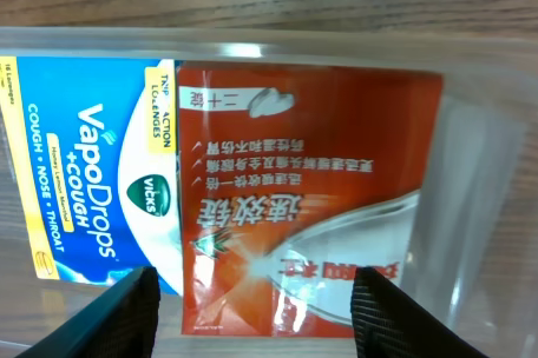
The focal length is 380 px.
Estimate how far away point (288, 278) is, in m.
0.126
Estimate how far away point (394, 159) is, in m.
0.119
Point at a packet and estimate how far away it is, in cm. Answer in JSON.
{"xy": [306, 137], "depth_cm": 11.5}
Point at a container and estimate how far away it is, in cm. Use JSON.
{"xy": [526, 152], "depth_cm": 16.6}
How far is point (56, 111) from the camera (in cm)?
15.7
